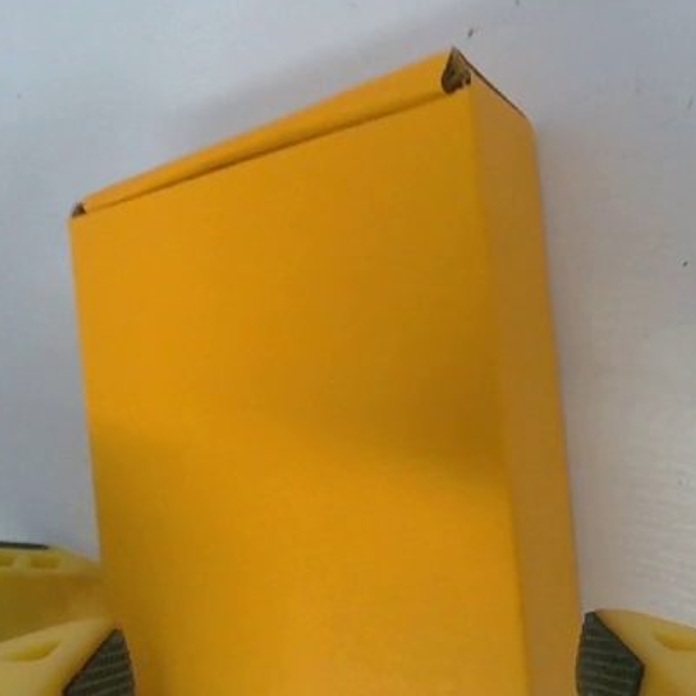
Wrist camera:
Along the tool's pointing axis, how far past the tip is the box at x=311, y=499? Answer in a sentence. The approach depth from the fingertips to the box at x=311, y=499 is about 44 millimeters.
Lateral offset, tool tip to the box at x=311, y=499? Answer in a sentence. The side-to-side move that centers the gripper on the box at x=311, y=499 is 9 millimeters to the left.
